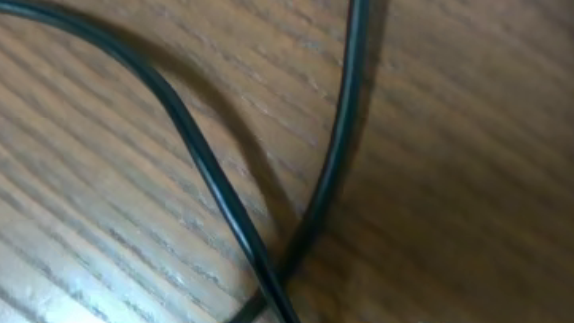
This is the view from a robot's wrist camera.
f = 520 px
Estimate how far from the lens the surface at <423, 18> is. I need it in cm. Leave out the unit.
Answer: 13
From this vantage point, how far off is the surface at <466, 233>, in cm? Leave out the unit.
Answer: 13
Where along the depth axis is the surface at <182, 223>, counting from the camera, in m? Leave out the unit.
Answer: 0.13
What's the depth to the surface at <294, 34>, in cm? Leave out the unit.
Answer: 13
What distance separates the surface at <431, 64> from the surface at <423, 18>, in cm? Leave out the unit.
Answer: 1
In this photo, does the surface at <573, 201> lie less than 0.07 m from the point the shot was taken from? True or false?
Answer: false
